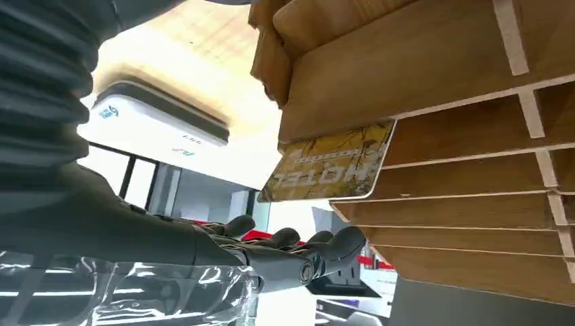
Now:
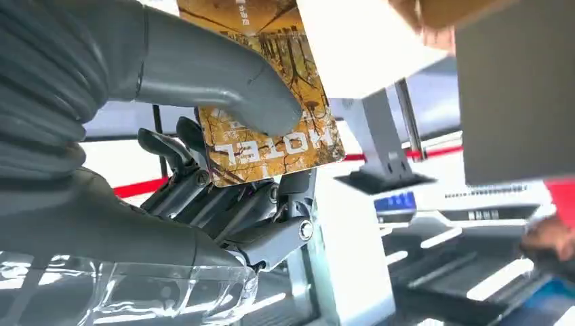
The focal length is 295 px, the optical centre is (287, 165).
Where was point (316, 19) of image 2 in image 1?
hidden
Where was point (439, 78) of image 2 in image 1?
hidden
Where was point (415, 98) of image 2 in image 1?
hidden
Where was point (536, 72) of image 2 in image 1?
[456, 306]
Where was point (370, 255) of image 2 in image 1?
out of view
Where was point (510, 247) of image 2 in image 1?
out of view
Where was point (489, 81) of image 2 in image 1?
[421, 290]
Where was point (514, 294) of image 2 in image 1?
out of view
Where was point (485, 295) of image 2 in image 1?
out of view
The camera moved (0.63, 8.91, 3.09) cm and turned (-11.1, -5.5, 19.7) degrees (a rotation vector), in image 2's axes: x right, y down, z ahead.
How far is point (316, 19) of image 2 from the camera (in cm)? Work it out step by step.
Match in image 1: hidden, so can't triangulate
Estimated depth ~ 38.5 cm
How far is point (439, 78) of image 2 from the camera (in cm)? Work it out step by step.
Match in image 1: hidden, so can't triangulate
Estimated depth ~ 324.8 cm
